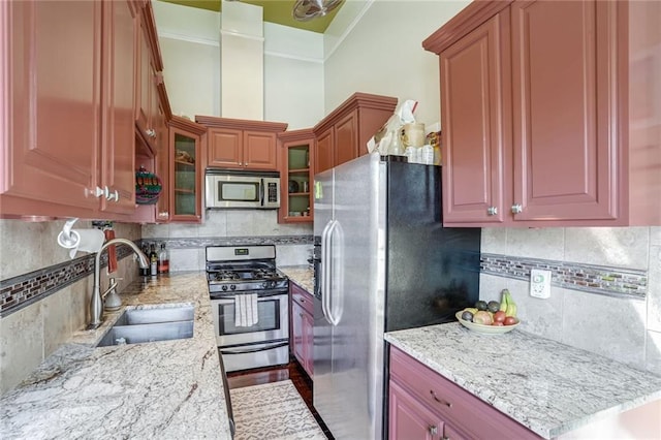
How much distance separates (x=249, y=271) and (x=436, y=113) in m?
2.44

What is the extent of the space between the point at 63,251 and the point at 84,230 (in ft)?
0.85

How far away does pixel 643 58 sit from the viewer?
955 mm

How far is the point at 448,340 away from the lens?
148 centimetres

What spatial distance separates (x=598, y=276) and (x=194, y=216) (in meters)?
3.07

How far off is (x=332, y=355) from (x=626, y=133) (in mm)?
1830

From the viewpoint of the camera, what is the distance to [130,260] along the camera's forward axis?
2.71m

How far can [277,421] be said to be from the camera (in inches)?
89.7

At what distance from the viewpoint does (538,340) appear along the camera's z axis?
1479 millimetres

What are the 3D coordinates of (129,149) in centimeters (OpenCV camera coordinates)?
(-77, -27, 121)

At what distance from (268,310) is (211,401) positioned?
2.19 metres

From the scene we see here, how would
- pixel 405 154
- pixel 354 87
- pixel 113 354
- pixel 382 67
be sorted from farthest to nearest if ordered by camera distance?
1. pixel 354 87
2. pixel 382 67
3. pixel 405 154
4. pixel 113 354

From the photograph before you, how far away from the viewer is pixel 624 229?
122 cm

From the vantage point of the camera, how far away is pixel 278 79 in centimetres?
384

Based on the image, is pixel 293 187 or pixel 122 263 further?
pixel 293 187

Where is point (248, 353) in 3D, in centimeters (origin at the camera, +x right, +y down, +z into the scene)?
(-79, 128, 303)

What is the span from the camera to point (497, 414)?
1.02m

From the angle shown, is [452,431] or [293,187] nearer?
[452,431]

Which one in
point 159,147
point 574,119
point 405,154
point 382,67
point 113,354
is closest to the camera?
point 574,119

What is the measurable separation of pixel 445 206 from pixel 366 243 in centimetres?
45

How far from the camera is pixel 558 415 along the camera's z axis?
0.91 metres

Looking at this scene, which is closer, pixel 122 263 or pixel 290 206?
pixel 122 263

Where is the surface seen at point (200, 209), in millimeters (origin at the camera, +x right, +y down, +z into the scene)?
(-1315, -110, 3215)
